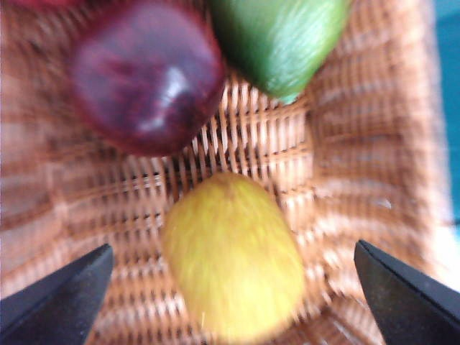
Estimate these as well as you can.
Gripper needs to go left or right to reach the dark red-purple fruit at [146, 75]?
left
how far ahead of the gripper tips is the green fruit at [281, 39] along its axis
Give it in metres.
0.026 metres
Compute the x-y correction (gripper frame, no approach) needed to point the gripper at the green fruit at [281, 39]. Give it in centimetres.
1.6 centimetres to the right, 7.5 centimetres up
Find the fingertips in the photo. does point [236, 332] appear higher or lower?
lower
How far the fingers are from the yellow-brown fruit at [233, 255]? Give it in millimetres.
3 millimetres
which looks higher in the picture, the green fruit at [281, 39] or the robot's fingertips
the green fruit at [281, 39]
